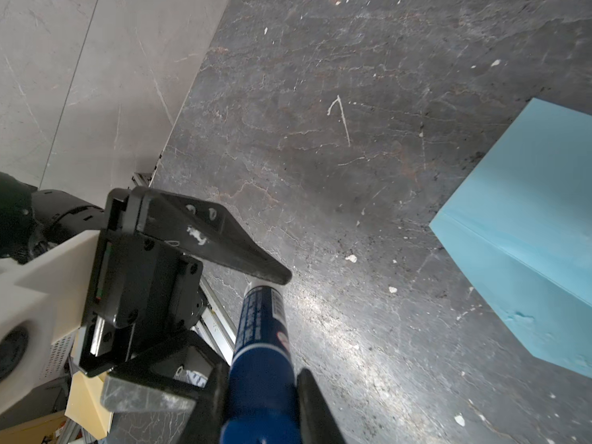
How far does the camera sit from point x=12, y=82? In millimetres, please.
418 mm

700 mm: is point x=264, y=37 farther than that from the camera?
no

Could you estimate how much farther point x=109, y=151 is from the camera than point x=405, y=129? In millimetres, please.
274 mm

Quick one: depth of point x=98, y=45? In millimetres, please.
476 mm

